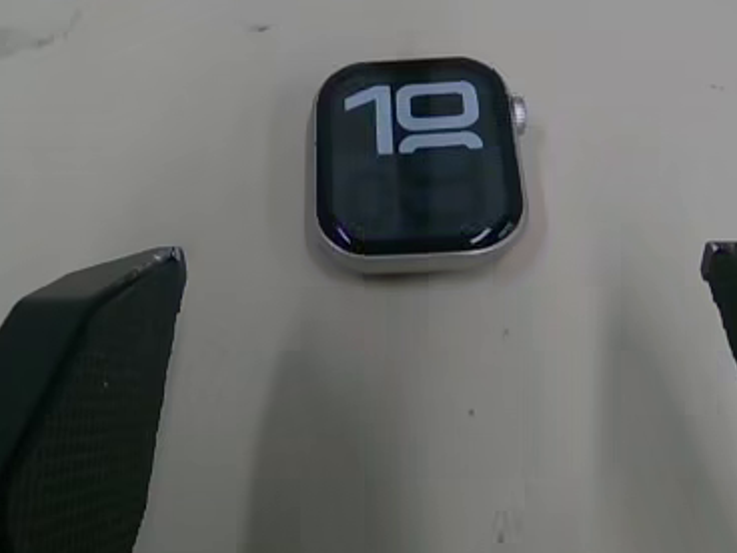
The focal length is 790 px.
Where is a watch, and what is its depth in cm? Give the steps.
Pixel: (415, 139)
Opposite edges: (311, 165), (519, 165)
Size in the image = 519 - 311 = 208 px
Real size ≈ 3.4 cm
Depth = focal length × real size / size in the image = 790 × 3.4 / 208 = 12.9 cm
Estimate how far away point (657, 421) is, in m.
0.118
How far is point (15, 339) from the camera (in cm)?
7.0
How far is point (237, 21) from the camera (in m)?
0.160
